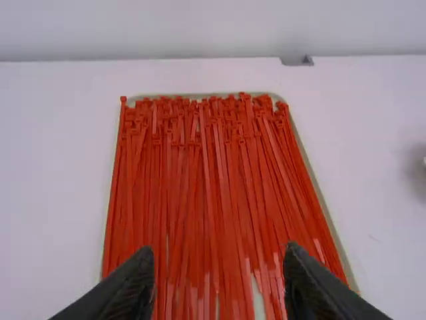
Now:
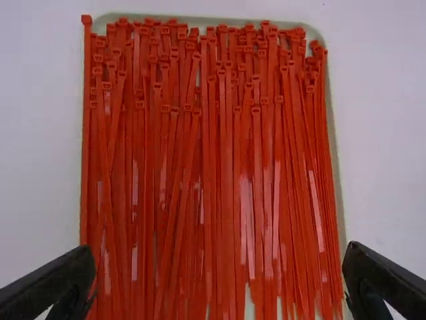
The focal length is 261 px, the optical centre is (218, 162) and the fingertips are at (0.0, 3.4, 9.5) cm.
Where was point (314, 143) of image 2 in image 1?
[290, 158]
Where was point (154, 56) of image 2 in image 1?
[166, 115]
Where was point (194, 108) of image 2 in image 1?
[196, 143]
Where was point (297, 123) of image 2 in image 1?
[274, 146]
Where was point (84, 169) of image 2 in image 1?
[113, 184]
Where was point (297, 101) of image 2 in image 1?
[271, 134]
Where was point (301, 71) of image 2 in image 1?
[271, 116]
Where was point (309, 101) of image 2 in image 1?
[281, 133]
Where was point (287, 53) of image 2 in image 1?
[259, 108]
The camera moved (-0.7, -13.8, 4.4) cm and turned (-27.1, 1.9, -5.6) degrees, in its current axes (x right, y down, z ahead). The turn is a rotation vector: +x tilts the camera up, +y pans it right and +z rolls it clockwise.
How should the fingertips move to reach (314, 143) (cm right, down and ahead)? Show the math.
In image 1: (290, 158)
Lens distortion: small
Corrected for the turn = (290, 158) rotated by (27.1, -1.9, 5.6) degrees = (296, 32)
Parallax in y = 32 - 143 = -111 px
Pixels from centre = 32 - 162 = -130 px
Depth = (focal length × move down - pixels from centre × move ahead) / parallax = (261 × (-13.8) - (-130) × 4.4) / (-111) = (-3601.8 - (-572)) / (-111) = -3029.8 / (-111) = 27.3 cm
Right of the camera = (x - centre x) × depth / focal length = (314 - 218) × 27.3 / 261 = 10.0 cm
Down from the camera = (y - centre y) × depth / focal length = (143 - 162) × 27.3 / 261 = -2.0 cm
From the fingertips = (right, down, depth) - fingertips = (10.0, -2.0, 27.3) - (0.0, 3.4, 9.5) = (10.0, -5.4, 17.8) cm
Between the fingers? no
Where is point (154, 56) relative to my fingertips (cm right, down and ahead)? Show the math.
In image 1: (166, 115)
Lens distortion: small
Corrected for the turn = (166, 115) rotated by (27.1, -1.9, 5.6) degrees = (156, -45)
Parallax in y = -45 - 56 = -101 px
Pixels from centre = -45 - 162 = -207 px
Depth = (focal length × move down - pixels from centre × move ahead) / parallax = (261 × (-13.8) - (-207) × 4.4) / (-101) = (-3601.8 - (-910.8)) / (-101) = -2691 / (-101) = 26.6 cm
Right of the camera = (x - centre x) × depth / focal length = (154 - 218) × 26.6 / 261 = -6.5 cm
Down from the camera = (y - centre y) × depth / focal length = (56 - 162) × 26.6 / 261 = -10.8 cm
From the fingertips = (right, down, depth) - fingertips = (-6.5, -10.8, 26.6) - (0.0, 3.4, 9.5) = (-6.5, -14.2, 17.1) cm
Between the fingers? no
